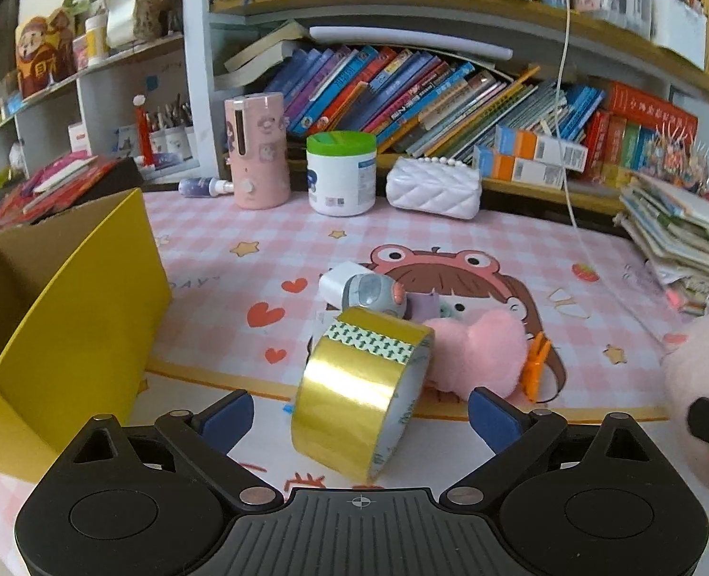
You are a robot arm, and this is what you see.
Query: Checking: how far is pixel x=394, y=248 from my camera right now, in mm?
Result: 408 millimeters.
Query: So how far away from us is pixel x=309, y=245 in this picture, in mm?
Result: 415 millimeters.
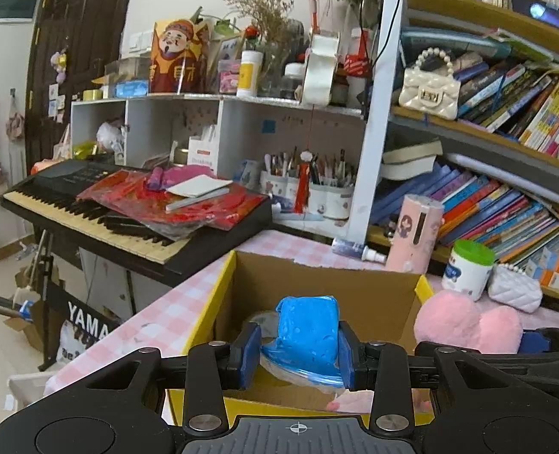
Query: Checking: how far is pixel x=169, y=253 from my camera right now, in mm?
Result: 582 millimeters.
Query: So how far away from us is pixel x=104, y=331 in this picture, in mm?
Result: 924 millimeters.
